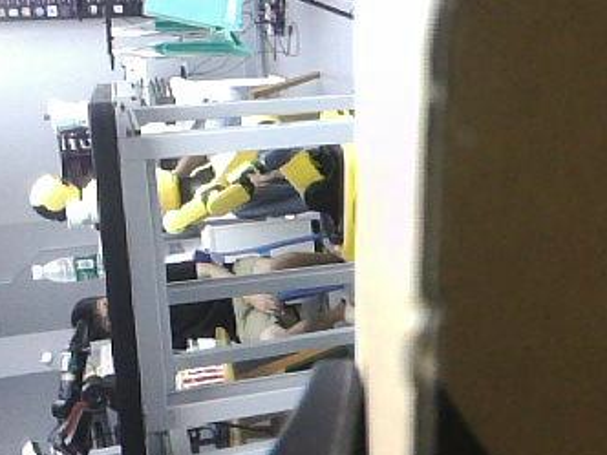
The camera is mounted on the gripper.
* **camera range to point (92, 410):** 6.6 feet
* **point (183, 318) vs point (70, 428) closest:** point (70, 428)
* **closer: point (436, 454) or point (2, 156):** point (436, 454)
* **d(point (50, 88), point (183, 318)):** 7.6 feet
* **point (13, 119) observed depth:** 17.4 feet
